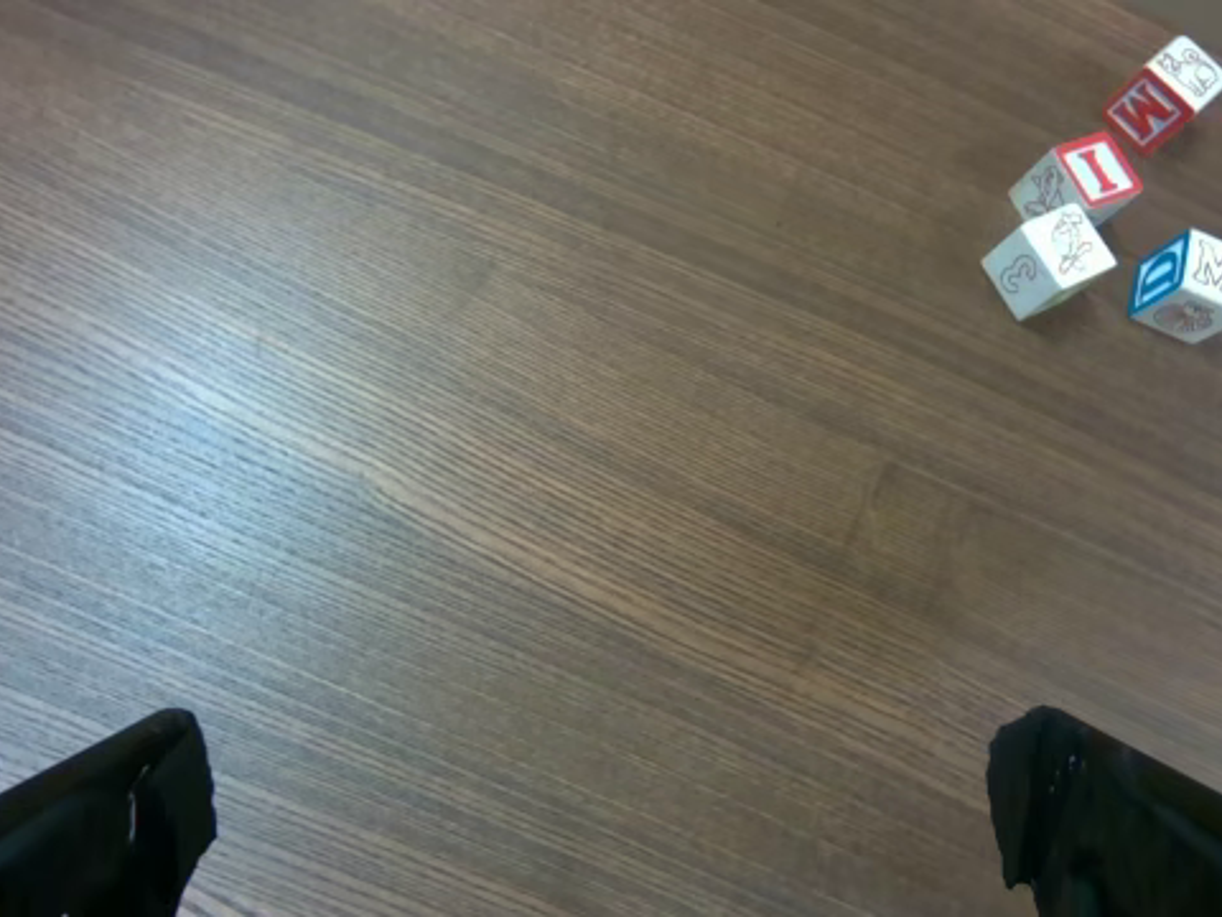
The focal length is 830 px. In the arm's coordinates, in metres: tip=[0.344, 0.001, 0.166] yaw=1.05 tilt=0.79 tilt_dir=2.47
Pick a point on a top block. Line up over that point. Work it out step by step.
Top block: pixel (1182, 80)
Going straight down, the gripper lands at: (526, 741)
Offset right in the image ≈ 0.264 m
Offset up in the image ≈ 0.269 m
Image right, in the arm's axes = (cos(yaw), sin(yaw)) = (cos(1.05), sin(1.05)) = (0.498, 0.867)
Image up, in the arm's axes = (-sin(yaw), cos(yaw)) = (-0.867, 0.498)
Move = offset right · image right + offset up · image up = 0.264 · (0.498, 0.867) + 0.269 · (-0.867, 0.498) = (-0.102, 0.363) m
Target = tip + move = (0.344, 0.001) + (-0.102, 0.363) = (0.242, 0.364) m
Distance to move = √((-0.102)² + 0.363²) = 0.377 m
Lined up before the move (within 0.02 m)? 0.377 ≥ 0.02, so no
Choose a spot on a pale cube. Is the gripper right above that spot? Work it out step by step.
Pale cube: pixel (1052, 255)
Going straight down, the gripper lands at: (526, 741)
Offset right in the image ≈ 0.189 m
Offset up in the image ≈ 0.177 m
Image right, in the arm's axes = (cos(yaw), sin(yaw)) = (cos(1.05), sin(1.05)) = (0.498, 0.867)
Image up, in the arm's axes = (-sin(yaw), cos(yaw)) = (-0.867, 0.498)
Move = offset right · image right + offset up · image up = 0.189 · (0.498, 0.867) + 0.177 · (-0.867, 0.498) = (-0.059, 0.252) m
Target = tip + move = (0.344, 0.001) + (-0.059, 0.252) = (0.285, 0.253) m
Distance to move = √((-0.059)² + 0.252²) = 0.259 m
Lined up (within 0.02 m)? 0.259 ≥ 0.02, so no
